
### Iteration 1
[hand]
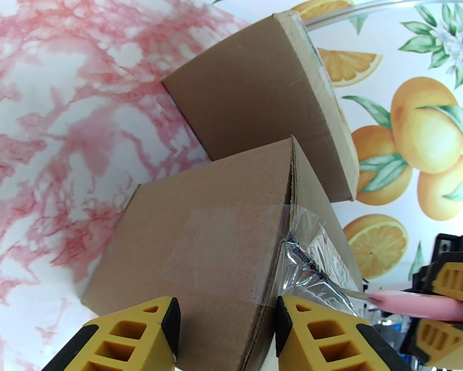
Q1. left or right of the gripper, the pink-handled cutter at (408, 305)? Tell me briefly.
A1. Right for the pink-handled cutter at (408, 305).


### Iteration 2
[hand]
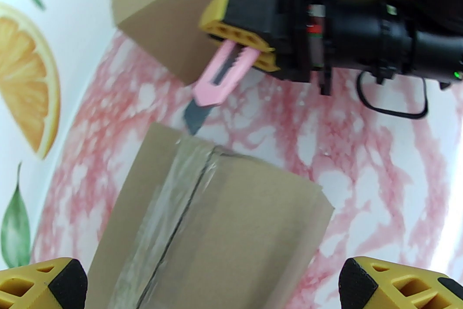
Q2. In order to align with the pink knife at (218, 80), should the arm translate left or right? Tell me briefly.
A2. Right, as far as I can tell.

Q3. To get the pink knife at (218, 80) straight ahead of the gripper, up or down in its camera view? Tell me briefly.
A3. Head up to aim at the pink knife at (218, 80).


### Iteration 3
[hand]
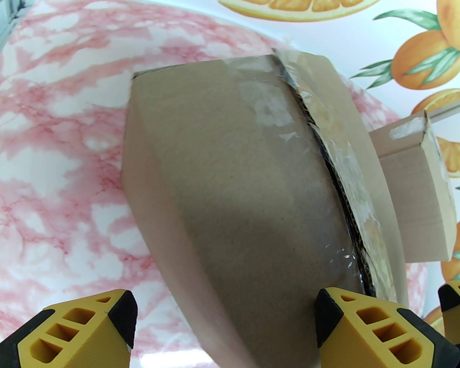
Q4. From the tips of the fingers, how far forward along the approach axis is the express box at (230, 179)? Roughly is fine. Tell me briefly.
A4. About 14mm, forward only.

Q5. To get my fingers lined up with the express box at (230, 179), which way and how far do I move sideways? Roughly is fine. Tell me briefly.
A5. That's 8mm right.


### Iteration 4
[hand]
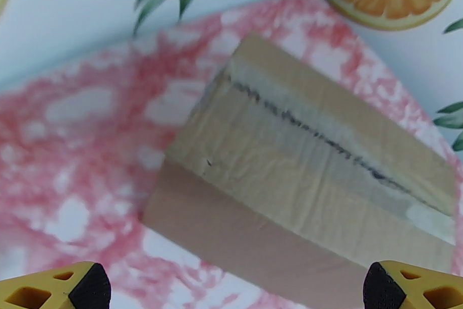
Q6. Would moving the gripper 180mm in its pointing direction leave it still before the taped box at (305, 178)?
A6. no

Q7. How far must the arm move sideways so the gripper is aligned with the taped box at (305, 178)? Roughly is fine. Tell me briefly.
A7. 52mm right or so.

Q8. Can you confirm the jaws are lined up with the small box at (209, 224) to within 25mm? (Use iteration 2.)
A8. no

